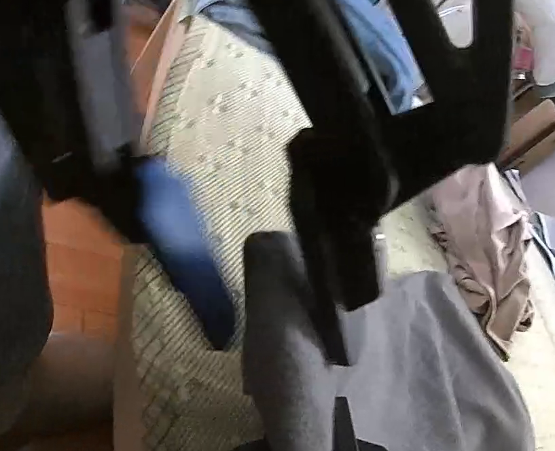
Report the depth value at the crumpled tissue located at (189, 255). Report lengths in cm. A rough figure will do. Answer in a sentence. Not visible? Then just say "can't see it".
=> can't see it
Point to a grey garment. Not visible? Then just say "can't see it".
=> (438, 374)
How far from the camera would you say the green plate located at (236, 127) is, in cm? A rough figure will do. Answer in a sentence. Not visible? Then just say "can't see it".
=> can't see it
